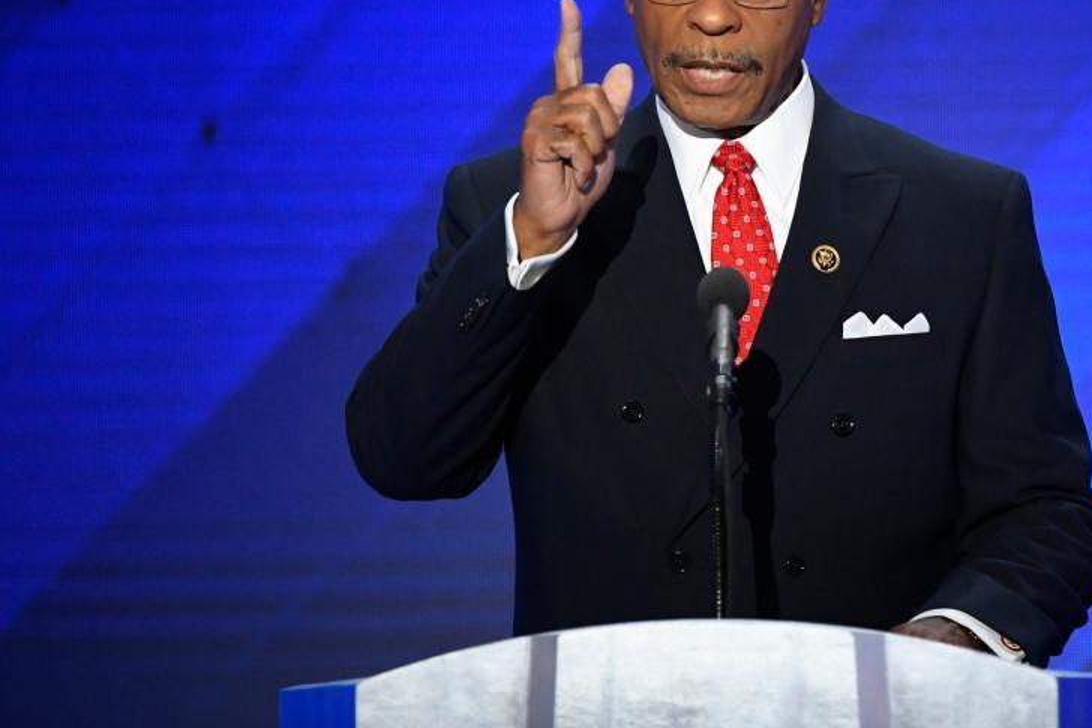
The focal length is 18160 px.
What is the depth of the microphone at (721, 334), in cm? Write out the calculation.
Edge pixels: (723, 267), (723, 617)
Actual size across the line of sight ≈ 25.5 cm
Apparent size = 617 - 267 = 350 px
Depth = focal length · actual size / apparent size = 18160 · 25.5 / 350 = 1323.1 cm
